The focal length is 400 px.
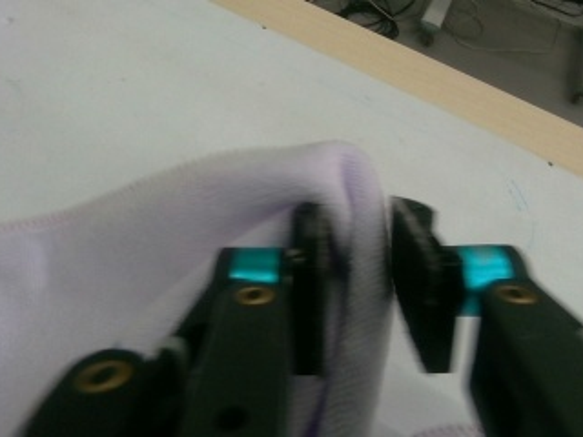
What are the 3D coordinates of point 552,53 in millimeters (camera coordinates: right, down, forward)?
(959, -606, 1381)

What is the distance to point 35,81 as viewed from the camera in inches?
8.65

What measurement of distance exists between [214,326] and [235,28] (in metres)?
0.243

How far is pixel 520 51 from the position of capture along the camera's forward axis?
136.6 centimetres

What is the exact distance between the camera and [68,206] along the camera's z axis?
182mm

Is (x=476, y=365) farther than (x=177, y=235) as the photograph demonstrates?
No

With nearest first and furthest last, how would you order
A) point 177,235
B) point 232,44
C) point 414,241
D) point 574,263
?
point 414,241 → point 177,235 → point 574,263 → point 232,44

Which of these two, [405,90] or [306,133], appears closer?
[306,133]

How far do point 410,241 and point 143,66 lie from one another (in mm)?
205

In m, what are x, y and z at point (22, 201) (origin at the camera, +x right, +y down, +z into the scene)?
(-0.118, -0.008, 0.182)

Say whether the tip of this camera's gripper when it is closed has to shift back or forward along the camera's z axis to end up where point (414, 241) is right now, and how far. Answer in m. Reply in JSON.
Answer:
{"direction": "back", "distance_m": 0.025}

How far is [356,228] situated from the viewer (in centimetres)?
11.0

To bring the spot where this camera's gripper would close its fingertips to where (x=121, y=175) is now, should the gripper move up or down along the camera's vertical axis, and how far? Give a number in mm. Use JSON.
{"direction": "up", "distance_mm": 29}

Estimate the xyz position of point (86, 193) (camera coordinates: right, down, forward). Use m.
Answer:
(-0.093, -0.011, 0.186)

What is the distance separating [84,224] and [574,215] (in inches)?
9.45

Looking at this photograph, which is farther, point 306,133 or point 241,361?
point 306,133

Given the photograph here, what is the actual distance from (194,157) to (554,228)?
0.626 feet

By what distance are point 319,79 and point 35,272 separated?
0.177 m

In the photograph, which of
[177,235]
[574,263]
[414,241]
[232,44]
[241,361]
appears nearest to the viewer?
[241,361]

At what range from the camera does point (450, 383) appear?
15.5cm

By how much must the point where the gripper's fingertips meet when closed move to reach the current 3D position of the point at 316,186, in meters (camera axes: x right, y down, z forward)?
(-0.009, -0.018, 0.007)

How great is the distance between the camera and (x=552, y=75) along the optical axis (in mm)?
1318

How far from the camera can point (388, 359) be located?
15.8 cm

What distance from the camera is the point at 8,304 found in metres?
0.140

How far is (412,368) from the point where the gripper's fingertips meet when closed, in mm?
77

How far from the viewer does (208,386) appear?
0.051 m

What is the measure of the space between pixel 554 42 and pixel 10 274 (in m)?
1.810
